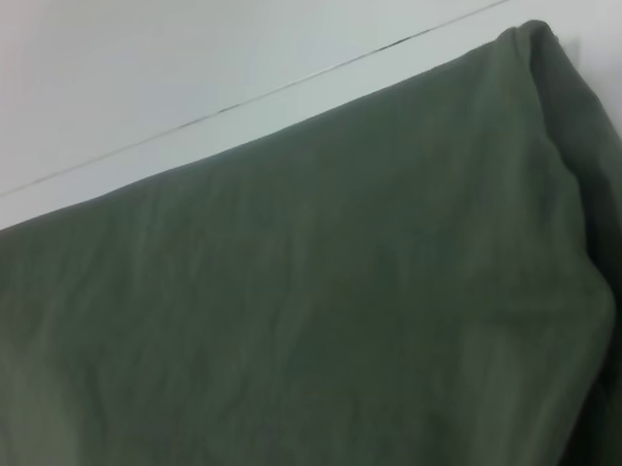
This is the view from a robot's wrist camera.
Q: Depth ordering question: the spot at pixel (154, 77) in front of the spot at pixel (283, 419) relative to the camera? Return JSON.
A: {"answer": false}
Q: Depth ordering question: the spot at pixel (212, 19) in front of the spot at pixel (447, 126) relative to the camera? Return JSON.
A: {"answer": false}
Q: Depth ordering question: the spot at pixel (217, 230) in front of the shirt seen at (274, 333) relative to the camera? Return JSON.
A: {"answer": false}
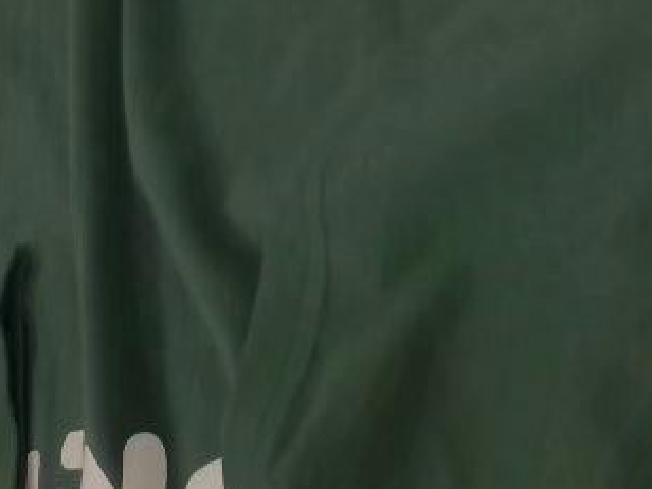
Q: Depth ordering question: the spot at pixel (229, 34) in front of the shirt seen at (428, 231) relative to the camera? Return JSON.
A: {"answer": false}
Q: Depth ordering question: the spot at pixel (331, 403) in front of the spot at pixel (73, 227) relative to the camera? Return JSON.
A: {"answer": true}
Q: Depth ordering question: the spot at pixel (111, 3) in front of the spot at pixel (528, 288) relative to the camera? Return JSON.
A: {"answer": false}
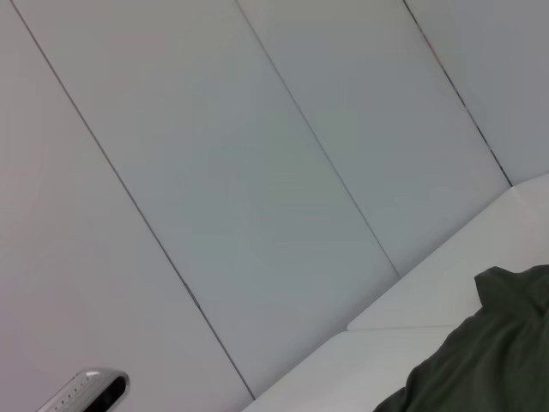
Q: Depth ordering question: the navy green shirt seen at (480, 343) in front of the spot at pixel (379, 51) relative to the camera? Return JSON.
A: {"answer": true}
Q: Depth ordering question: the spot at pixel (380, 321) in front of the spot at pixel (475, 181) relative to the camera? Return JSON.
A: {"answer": true}
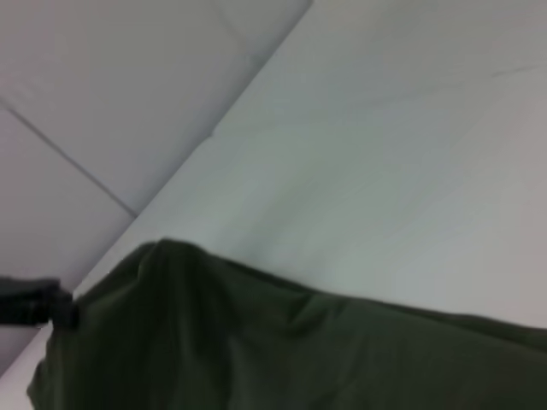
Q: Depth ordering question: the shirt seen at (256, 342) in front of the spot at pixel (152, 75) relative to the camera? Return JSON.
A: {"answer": true}
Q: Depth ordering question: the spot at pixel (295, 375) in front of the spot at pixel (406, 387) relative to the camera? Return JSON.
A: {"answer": false}
